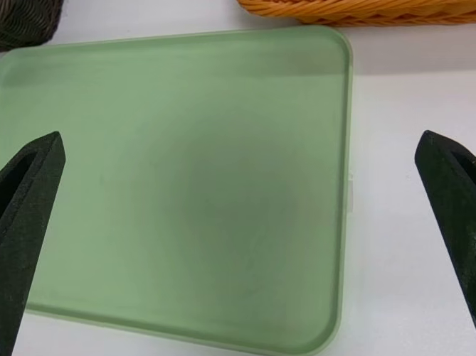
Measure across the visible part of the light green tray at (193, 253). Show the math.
Physical size ~ 27.1 cm
Opposite edges: (145, 331), (157, 38)
Apparent size = sqrt((157 - 145)**2 + (331 - 38)**2) = 293 px
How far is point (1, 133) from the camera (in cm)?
49.6
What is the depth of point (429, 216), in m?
0.33
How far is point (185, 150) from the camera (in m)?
0.41
